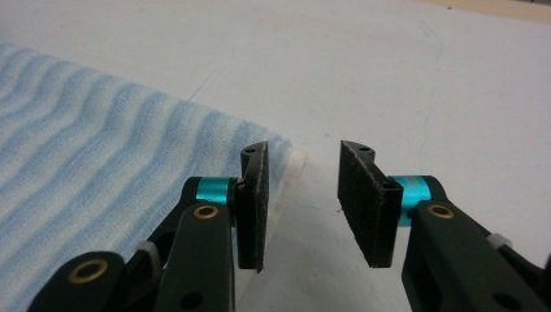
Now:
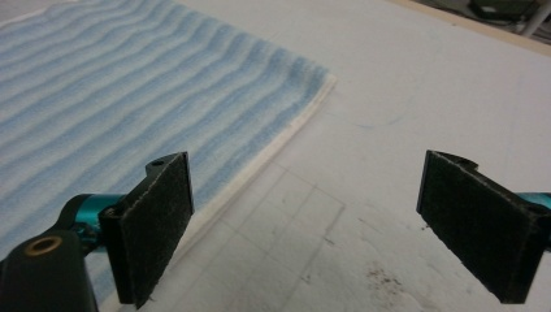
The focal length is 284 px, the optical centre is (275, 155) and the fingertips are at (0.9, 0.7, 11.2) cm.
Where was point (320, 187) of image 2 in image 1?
out of view
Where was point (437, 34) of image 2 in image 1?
[431, 27]
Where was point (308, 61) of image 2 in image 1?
[257, 129]
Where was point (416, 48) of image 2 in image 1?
[409, 56]
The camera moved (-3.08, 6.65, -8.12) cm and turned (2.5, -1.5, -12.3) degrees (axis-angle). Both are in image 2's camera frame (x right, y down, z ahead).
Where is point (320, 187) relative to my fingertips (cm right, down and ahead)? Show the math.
In image 1: out of view, so can't triangulate
Depth ≈ 16.6 cm
Right of the camera = (x - centre x) × depth / focal length = (320 - 275) × 16.6 / 284 = 2.6 cm
Down from the camera = (y - centre y) × depth / focal length = (187 - 155) × 16.6 / 284 = 1.9 cm
Offset = (right, down, depth) - fingertips = (2.6, 1.9, 16.6) - (0.9, 0.7, 11.2) = (1.7, 1.2, 5.4) cm
Between the fingers? no
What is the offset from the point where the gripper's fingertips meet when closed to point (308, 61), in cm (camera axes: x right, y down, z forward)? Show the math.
In image 1: (257, 129)
Lens distortion: small
Corrected for the turn = (257, 129) rotated by (-2.5, 1.5, 12.3) degrees = (269, 139)
Disparity in y = 139 - 61 = 78 px
Pixels from centre = 139 - 155 = -16 px
Depth = (focal length × move down - pixels from centre × move ahead) / disparity = (284 × 6.65 - (-16) × (-8.12)) / 78 = (1888.6 - 129.92) / 78 = 1758.68 / 78 = 22.5 cm
Right of the camera = (x - centre x) × depth / focal length = (308 - 275) × 22.5 / 284 = 2.6 cm
Down from the camera = (y - centre y) × depth / focal length = (61 - 155) × 22.5 / 284 = -7.4 cm
Offset = (right, down, depth) - fingertips = (2.6, -7.4, 22.5) - (0.9, 0.7, 11.2) = (1.7, -8.1, 11.3) cm
Between the fingers? no
